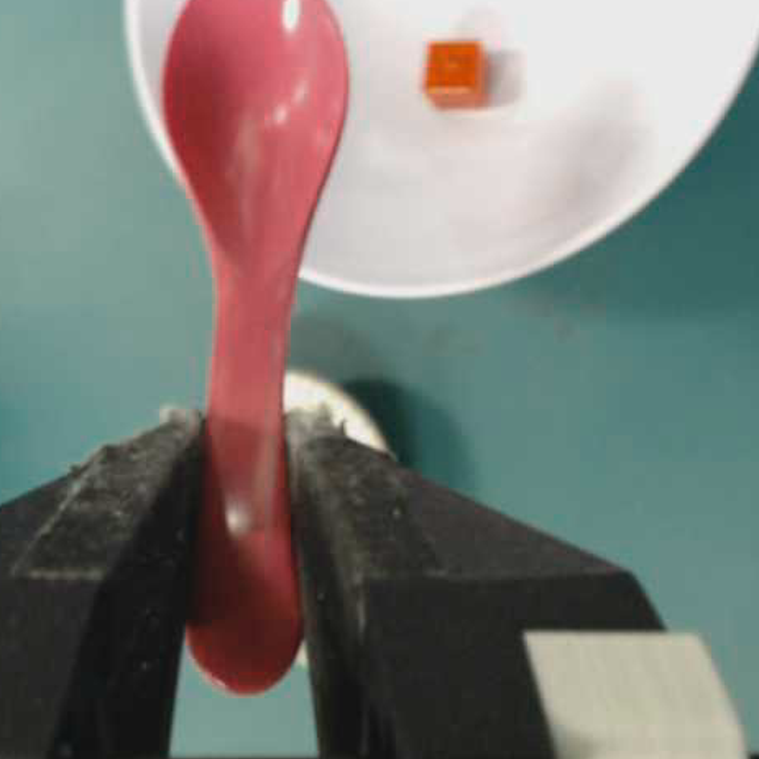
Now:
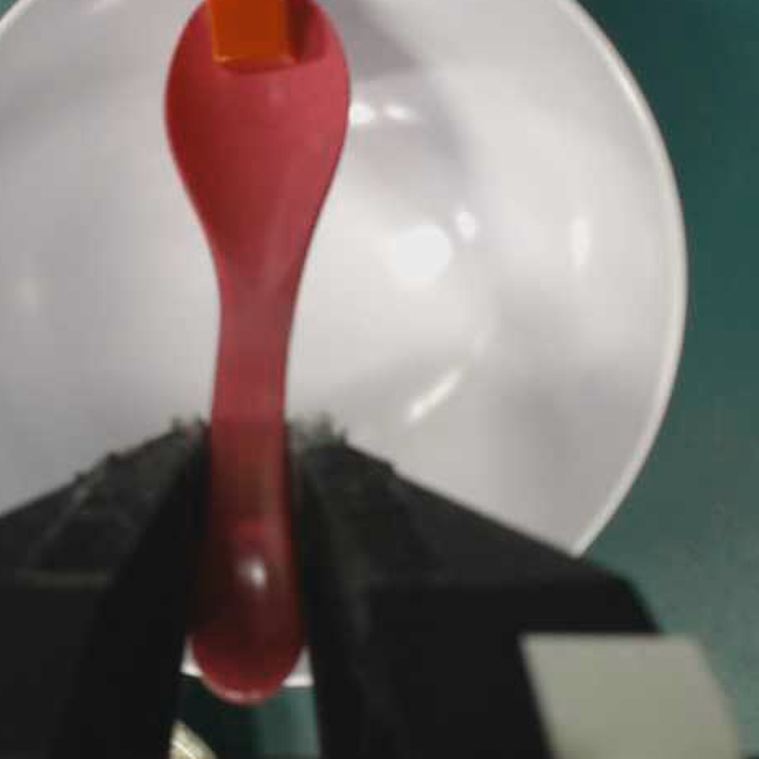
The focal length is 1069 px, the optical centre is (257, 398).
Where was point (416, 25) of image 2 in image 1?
out of view
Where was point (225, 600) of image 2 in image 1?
moved
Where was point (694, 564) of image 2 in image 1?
out of view
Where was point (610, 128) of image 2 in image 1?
out of view
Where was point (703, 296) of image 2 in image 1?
out of view
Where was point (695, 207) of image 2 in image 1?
out of view
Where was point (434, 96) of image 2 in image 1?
out of view
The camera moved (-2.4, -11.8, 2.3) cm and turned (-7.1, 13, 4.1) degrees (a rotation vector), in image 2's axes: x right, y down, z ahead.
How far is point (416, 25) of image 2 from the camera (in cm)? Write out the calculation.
In image 1: out of view, so can't triangulate
Estimated depth ≈ 22.4 cm
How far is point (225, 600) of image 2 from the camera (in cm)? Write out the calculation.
In image 1: it moved, so can't triangulate
Estimated depth ≈ 15.4 cm
